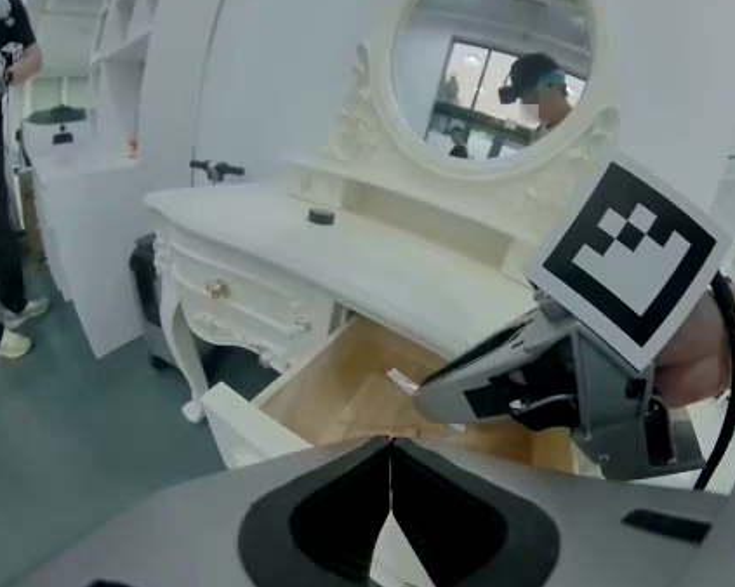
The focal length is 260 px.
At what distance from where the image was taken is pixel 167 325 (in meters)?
0.602

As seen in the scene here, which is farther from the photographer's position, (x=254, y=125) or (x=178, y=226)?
(x=254, y=125)

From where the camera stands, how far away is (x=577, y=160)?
420 millimetres

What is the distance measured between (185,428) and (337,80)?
120.6cm

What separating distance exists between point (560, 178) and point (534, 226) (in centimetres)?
12.1

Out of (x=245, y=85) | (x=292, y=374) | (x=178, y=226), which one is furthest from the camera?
(x=245, y=85)

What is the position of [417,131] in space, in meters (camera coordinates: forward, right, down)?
(0.591, 0.120, -0.408)

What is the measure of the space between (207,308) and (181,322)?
24.6 centimetres

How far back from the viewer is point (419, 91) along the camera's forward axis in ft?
1.818

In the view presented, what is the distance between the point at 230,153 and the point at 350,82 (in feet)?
1.775

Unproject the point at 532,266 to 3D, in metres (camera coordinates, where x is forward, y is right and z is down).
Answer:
(0.095, 0.067, -0.012)

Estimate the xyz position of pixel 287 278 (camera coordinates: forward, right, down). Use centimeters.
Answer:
(34.4, -10.7, -2.0)

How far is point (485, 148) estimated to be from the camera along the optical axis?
20.98 inches

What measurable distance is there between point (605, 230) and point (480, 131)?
1.975 feet

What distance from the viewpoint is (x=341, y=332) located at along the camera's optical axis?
31.7 cm

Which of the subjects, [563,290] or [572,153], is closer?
[563,290]

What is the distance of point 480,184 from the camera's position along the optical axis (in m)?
0.539

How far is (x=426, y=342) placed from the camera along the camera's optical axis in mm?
266

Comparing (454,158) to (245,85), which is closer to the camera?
(454,158)

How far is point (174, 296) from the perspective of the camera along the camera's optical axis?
54.5 cm

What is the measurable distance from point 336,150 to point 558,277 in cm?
70.3

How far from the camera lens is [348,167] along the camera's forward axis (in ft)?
2.138

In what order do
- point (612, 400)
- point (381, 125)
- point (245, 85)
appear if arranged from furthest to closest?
1. point (245, 85)
2. point (381, 125)
3. point (612, 400)
